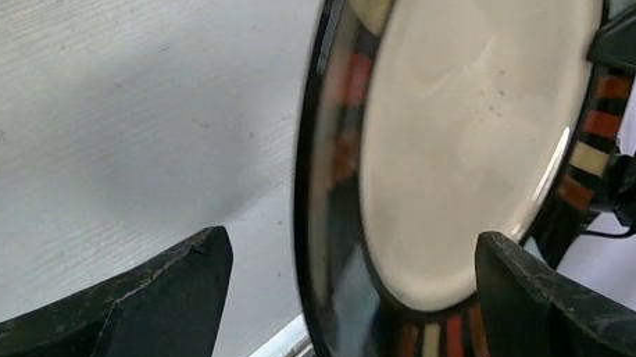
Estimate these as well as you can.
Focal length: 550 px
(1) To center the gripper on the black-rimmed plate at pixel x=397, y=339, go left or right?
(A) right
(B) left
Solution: A
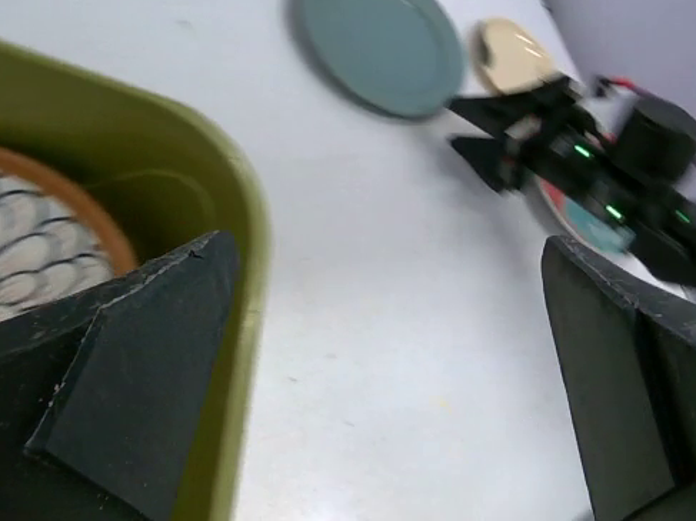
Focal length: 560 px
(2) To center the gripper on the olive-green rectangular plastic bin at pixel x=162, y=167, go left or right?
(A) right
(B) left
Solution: B
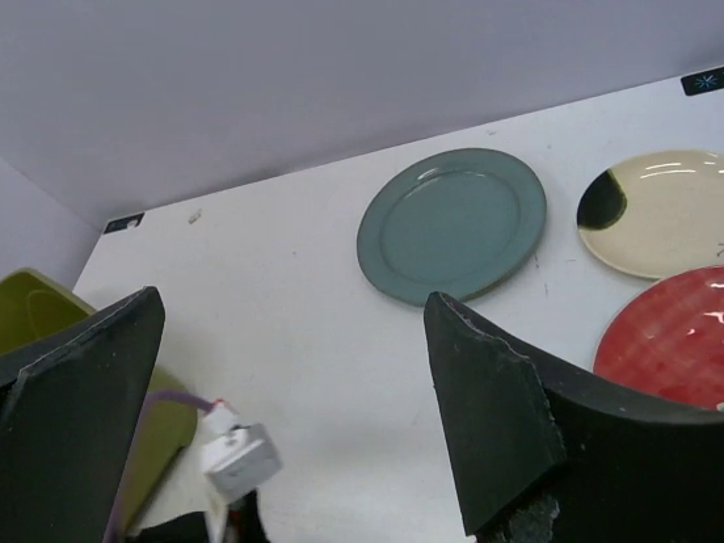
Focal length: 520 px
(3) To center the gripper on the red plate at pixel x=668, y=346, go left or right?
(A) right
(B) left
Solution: A
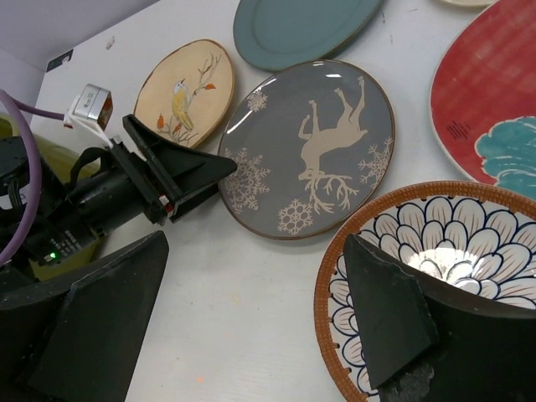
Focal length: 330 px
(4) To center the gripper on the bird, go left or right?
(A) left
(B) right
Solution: A
